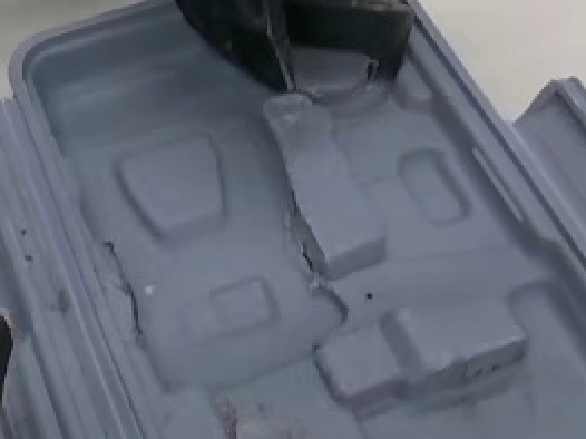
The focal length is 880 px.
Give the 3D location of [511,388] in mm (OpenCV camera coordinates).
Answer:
(54, 42, 215)

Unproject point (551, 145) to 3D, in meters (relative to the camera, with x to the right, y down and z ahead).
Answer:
(0.067, -0.019, 0.230)

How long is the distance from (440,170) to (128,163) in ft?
0.29

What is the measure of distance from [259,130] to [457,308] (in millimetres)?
80

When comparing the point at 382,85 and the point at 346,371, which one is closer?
the point at 346,371

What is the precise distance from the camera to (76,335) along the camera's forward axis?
20.1cm

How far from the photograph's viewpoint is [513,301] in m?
0.23

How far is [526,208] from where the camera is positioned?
0.23 meters

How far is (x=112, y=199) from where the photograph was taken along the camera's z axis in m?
0.24

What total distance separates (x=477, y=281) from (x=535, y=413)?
0.04 metres

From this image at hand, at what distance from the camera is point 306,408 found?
208 millimetres

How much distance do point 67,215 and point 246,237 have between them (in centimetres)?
4.8

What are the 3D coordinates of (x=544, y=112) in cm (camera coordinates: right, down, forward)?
(6.5, -2.8, 23.2)

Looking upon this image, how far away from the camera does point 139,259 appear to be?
0.23 metres

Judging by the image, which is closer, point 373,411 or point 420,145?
point 373,411

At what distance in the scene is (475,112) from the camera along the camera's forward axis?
0.24m

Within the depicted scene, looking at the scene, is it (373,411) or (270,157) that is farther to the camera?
(270,157)

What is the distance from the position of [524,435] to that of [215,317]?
8.2 cm

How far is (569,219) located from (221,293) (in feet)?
0.30

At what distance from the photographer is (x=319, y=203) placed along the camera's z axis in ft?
0.76

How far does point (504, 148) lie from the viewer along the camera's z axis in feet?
0.78
